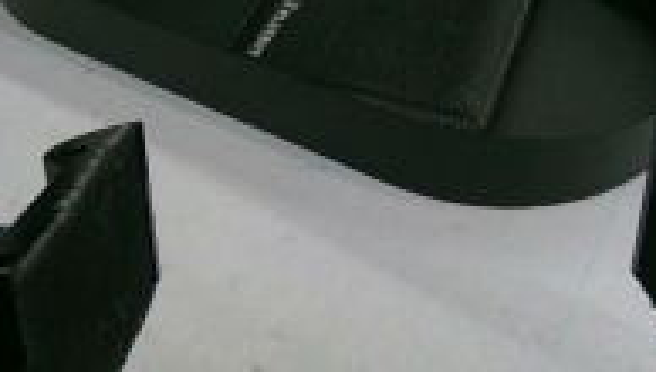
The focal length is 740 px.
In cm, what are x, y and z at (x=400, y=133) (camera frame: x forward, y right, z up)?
(21.2, 2.1, 1.5)

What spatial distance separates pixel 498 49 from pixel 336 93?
0.228ft

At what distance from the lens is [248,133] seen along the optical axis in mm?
244

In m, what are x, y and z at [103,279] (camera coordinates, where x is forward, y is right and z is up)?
(0.094, -0.029, -0.012)

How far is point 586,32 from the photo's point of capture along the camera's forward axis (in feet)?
0.90

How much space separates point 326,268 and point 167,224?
0.163ft

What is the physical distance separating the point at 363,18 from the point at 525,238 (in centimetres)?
10.0

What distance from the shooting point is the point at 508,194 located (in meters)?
0.22

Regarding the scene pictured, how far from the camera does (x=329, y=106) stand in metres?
0.22

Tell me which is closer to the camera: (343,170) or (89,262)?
(89,262)

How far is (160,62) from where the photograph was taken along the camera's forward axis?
9.75 inches

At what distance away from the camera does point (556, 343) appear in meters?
0.19

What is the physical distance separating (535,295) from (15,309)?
6.19 inches

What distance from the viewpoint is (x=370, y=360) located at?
0.19 m

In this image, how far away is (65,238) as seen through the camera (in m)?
0.08

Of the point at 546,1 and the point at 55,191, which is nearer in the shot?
the point at 55,191

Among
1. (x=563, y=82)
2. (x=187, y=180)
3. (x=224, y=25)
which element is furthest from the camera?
(x=224, y=25)

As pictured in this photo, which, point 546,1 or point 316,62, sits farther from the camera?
point 546,1

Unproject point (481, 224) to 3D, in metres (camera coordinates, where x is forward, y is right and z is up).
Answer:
(0.218, 0.046, -0.012)

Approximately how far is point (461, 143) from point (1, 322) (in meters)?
0.15

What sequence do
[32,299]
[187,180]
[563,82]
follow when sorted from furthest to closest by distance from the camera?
[563,82], [187,180], [32,299]

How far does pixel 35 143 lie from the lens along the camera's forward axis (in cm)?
24.1

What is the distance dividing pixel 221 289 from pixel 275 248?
0.066 feet
